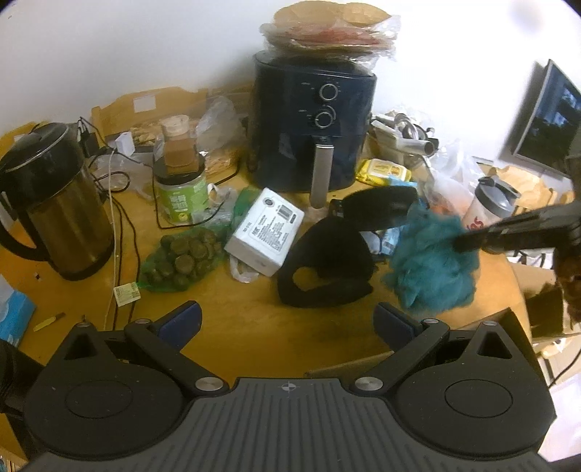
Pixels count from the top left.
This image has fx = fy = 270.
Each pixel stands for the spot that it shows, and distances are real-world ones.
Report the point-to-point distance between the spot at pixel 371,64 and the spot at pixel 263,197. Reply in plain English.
The real-world distance between the spot at pixel 371,64 and the spot at pixel 263,197 is approximately 29.7 centimetres.

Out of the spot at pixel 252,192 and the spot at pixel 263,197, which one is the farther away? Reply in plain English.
Of the spot at pixel 252,192 and the spot at pixel 263,197, the camera is farther from the spot at pixel 252,192.

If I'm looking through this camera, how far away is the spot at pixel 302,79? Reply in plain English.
The distance between the lens and the spot at pixel 302,79 is 38.2 centimetres.

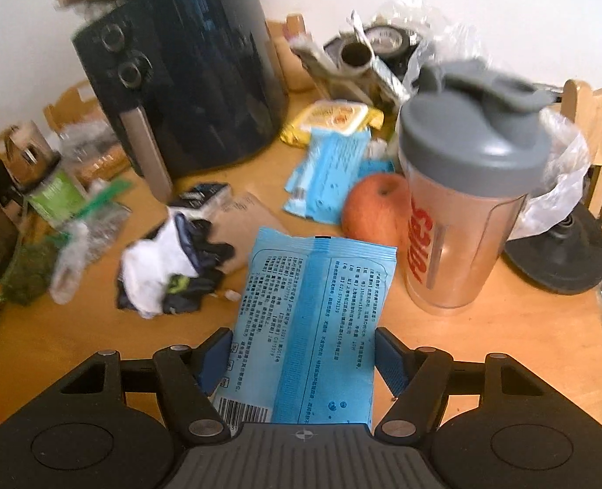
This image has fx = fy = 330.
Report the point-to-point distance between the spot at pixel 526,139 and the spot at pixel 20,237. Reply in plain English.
The real-world distance between the spot at pixel 526,139 and the spot at pixel 20,237 is approximately 76.2 centimetres.

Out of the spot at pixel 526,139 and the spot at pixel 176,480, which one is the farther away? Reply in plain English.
Of the spot at pixel 526,139 and the spot at pixel 176,480, the camera is farther from the spot at pixel 526,139.

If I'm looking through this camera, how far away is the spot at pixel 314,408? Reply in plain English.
The distance between the lens and the spot at pixel 314,408 is 12.0 centimetres.

